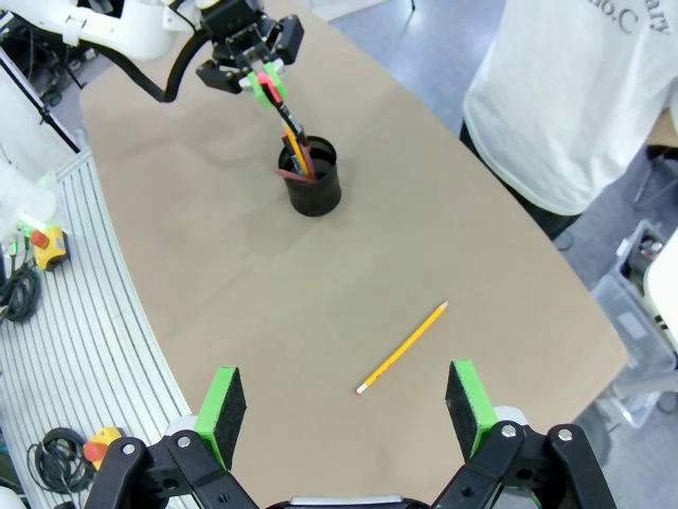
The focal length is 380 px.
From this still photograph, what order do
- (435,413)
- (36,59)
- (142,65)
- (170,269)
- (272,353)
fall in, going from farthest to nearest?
(36,59) → (142,65) → (170,269) → (272,353) → (435,413)

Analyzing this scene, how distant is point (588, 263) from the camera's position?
1.457 m

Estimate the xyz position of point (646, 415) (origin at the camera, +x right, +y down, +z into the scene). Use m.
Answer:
(1.240, 0.607, 1.102)

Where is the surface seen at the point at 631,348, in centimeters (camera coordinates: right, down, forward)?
(127.9, 36.6, 130.6)

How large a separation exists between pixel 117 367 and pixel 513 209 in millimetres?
798

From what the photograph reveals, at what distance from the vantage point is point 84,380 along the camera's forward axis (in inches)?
26.28

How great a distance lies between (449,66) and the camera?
1.941m

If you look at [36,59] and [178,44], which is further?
[36,59]

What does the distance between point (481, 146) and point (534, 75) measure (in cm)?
23.1

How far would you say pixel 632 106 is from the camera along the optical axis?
0.418m

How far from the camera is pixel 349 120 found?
2.158ft

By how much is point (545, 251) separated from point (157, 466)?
59.9 centimetres

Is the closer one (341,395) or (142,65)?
(341,395)

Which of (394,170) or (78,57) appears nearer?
(394,170)

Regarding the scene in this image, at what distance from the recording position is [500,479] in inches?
2.97

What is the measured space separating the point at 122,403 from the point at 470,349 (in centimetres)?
65.3

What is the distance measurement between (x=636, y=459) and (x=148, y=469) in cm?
190.0

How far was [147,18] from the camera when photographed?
0.388 meters

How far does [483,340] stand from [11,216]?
1047 millimetres

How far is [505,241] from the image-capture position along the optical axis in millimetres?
560

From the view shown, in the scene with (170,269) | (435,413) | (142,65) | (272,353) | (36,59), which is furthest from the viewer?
(36,59)

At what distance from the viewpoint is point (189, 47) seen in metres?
0.410

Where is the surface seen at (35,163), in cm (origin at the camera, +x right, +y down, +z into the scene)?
(-167.0, -55.3, 158.7)
